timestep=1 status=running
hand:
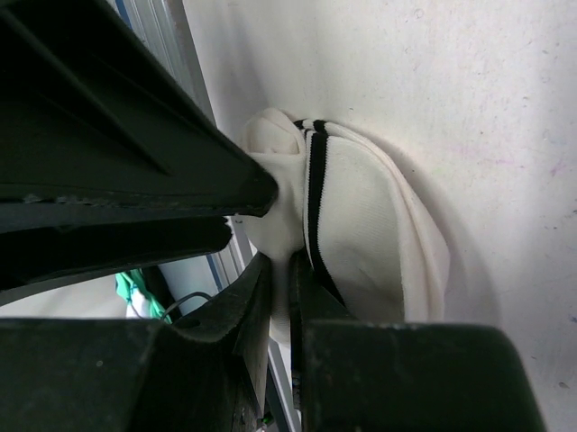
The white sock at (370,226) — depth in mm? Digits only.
99

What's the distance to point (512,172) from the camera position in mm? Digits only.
70

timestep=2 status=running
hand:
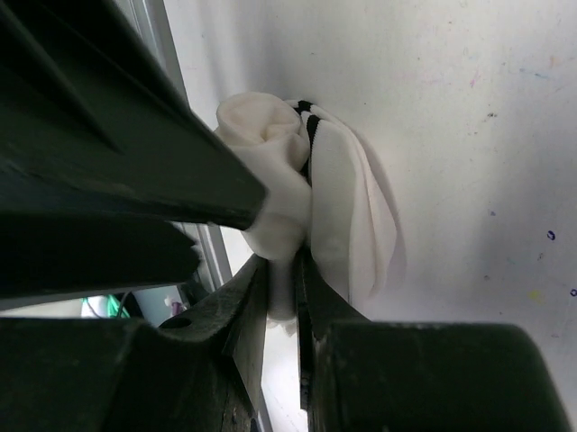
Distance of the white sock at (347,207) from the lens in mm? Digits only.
116

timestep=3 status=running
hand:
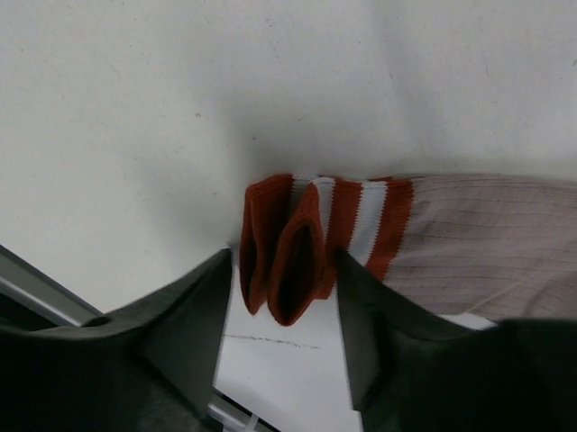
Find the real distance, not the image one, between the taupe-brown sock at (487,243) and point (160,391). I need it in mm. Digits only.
135

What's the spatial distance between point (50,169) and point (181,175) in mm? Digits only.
47

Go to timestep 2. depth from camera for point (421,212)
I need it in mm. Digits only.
106

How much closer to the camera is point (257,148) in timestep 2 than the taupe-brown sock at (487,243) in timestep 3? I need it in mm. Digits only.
38

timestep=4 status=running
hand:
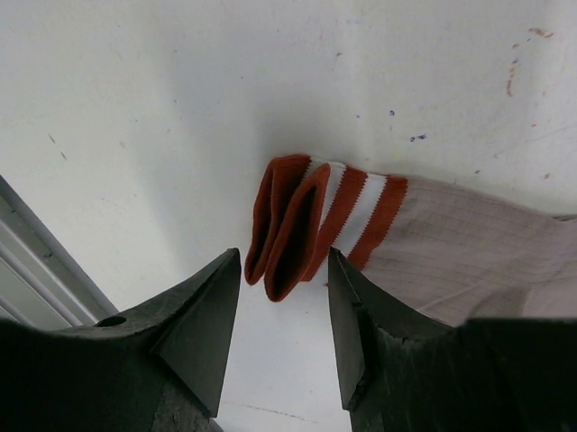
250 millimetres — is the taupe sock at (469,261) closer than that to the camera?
yes

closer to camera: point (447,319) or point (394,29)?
point (394,29)

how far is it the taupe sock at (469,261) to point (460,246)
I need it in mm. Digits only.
13

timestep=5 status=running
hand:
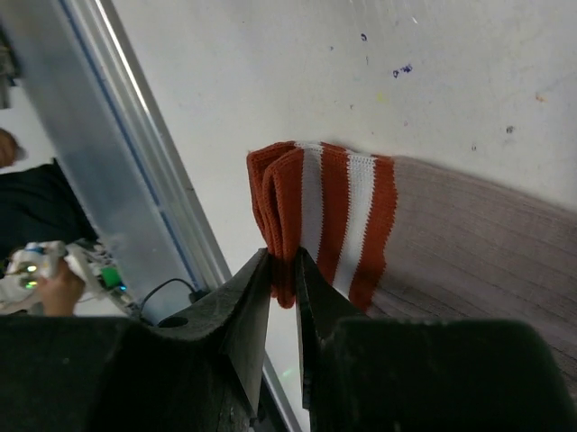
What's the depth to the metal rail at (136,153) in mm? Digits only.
296

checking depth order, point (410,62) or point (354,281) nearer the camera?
point (410,62)

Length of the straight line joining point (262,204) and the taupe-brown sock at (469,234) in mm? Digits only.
71

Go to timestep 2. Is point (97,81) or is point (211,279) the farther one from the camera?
point (211,279)

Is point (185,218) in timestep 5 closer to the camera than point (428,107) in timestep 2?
no

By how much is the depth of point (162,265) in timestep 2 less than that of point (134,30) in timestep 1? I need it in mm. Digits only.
101

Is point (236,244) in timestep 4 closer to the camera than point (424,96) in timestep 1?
no

